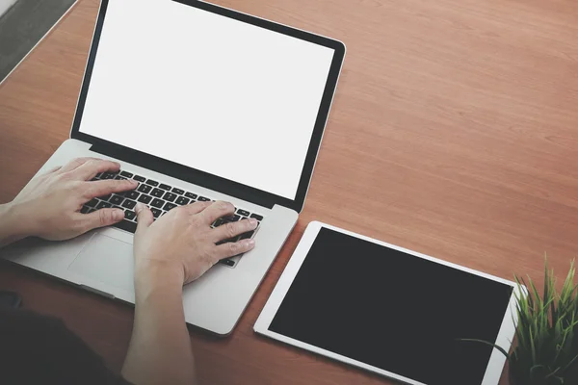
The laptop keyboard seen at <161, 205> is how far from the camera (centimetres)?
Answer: 161 centimetres.
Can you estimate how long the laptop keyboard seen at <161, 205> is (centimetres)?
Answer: 25 centimetres.
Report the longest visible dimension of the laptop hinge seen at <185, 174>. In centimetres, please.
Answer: 28 centimetres.
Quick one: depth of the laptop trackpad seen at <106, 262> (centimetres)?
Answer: 154 centimetres.
